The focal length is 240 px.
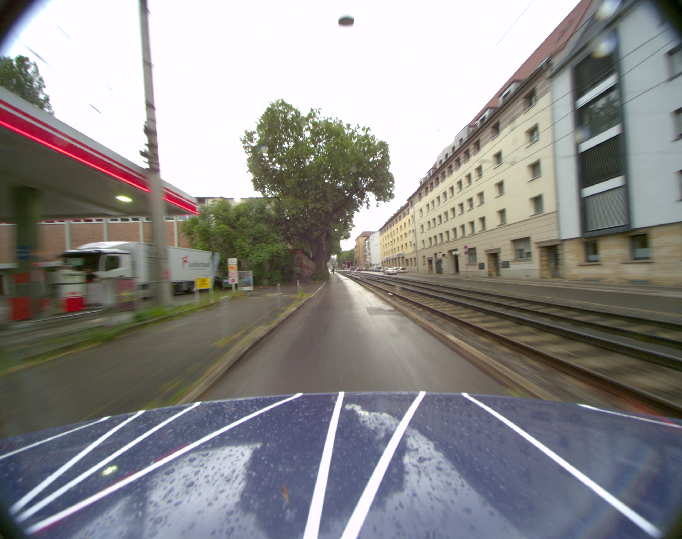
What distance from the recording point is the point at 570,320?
781 cm

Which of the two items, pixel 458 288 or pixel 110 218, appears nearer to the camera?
pixel 110 218

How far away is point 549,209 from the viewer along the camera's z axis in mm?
19077

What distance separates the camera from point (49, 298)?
851 centimetres

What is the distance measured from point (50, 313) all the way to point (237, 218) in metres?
17.3

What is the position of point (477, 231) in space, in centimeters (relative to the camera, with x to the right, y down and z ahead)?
(1611, -481, 2848)

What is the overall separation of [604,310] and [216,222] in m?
25.4

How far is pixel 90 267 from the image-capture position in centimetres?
1359

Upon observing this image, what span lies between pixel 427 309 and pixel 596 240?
1502cm

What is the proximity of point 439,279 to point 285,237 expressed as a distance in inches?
825

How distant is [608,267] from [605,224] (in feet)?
9.07

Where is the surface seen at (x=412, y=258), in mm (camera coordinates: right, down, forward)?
(17839, -3402, 60654)

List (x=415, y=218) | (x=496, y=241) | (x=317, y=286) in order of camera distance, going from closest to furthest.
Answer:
1. (x=317, y=286)
2. (x=496, y=241)
3. (x=415, y=218)

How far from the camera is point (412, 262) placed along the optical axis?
61907 mm

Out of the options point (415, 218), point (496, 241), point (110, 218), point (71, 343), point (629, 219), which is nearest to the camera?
point (71, 343)

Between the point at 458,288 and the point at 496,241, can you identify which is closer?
the point at 458,288

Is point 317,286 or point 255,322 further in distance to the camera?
point 317,286

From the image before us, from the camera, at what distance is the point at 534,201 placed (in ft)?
68.3

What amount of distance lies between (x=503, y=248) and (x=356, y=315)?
886 inches

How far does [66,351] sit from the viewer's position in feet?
16.1

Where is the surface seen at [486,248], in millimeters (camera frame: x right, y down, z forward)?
(16285, -2632, 27085)

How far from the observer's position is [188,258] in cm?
1856

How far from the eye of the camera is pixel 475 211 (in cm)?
2876
